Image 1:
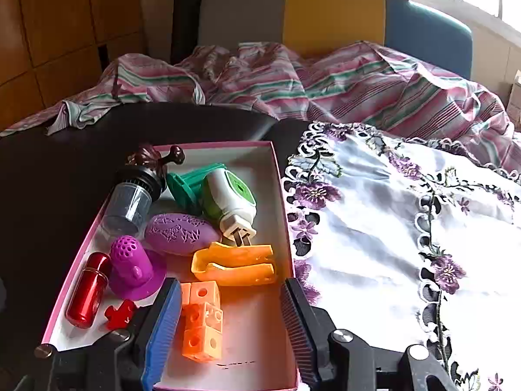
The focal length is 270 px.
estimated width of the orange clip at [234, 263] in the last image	33 mm
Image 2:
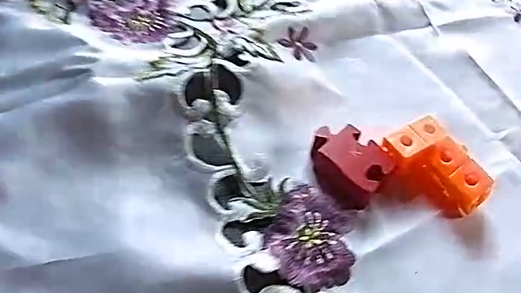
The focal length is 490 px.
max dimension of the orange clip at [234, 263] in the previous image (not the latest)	69 mm
